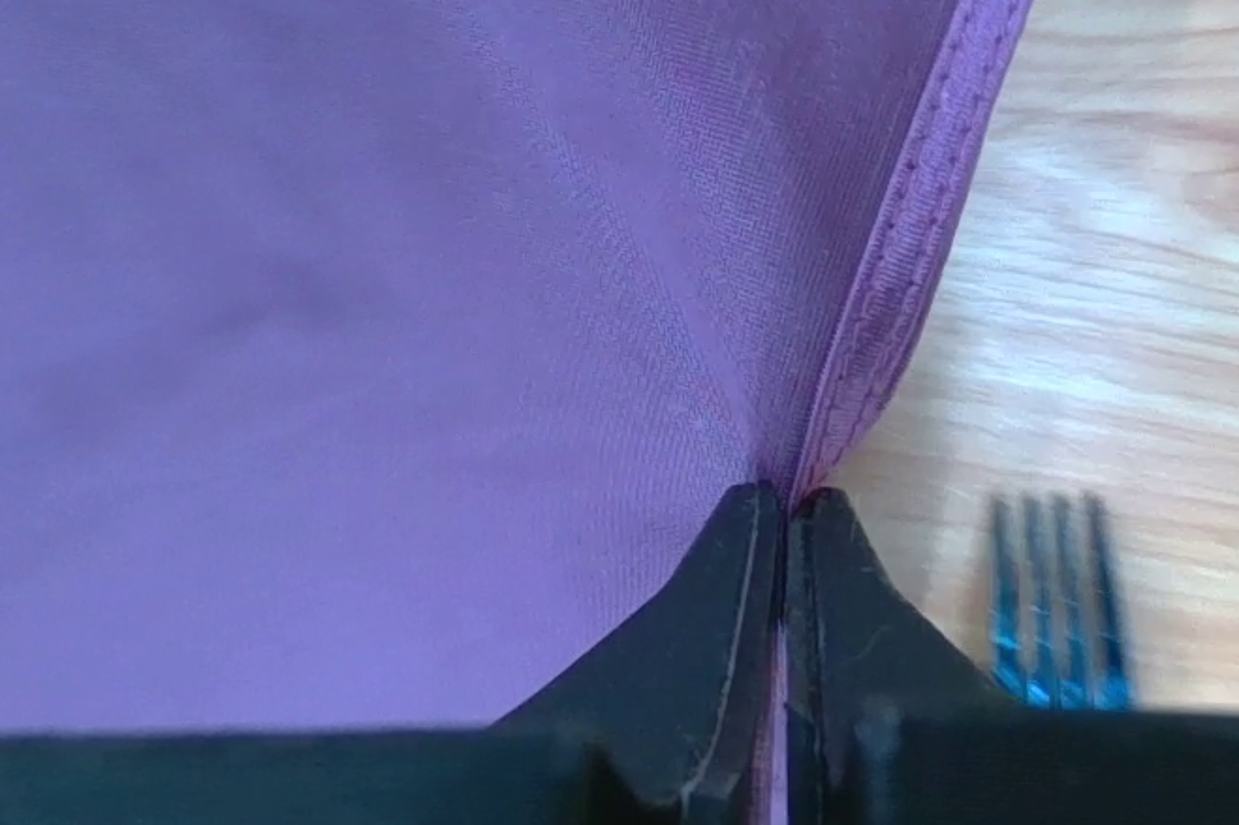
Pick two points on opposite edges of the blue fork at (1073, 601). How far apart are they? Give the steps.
Physical size ≈ 2.1 cm
Edge pixels: (992, 605), (1118, 600)
Size in the image = √((1118 − 992)² + (605 − 600)²) = 126 px
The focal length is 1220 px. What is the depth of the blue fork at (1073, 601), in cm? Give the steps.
Distance from the camera = focal length × physical size ÷ size in the image = 1220 × 2.1 ÷ 126 = 20.3 cm
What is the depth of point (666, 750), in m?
0.073
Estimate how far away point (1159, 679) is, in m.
0.210
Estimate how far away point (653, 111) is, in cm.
17.6
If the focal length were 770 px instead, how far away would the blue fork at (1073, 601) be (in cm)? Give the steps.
Distance from the camera = focal length × physical size ÷ size in the image = 770 × 2.1 ÷ 126 = 12.8 cm
